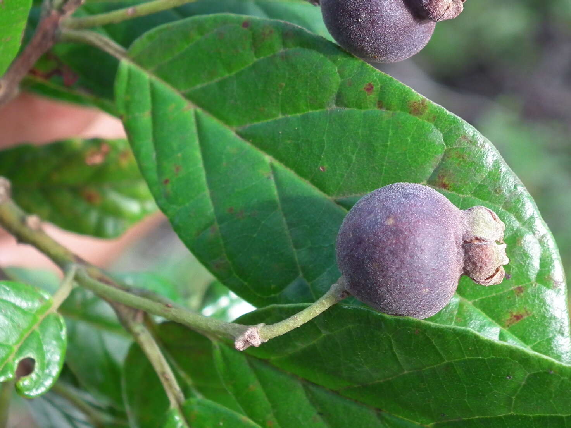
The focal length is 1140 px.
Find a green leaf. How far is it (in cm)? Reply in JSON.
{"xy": [310, 160], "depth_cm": 13.5}
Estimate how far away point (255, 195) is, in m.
0.14
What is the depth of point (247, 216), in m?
0.14
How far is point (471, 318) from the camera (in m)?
0.13
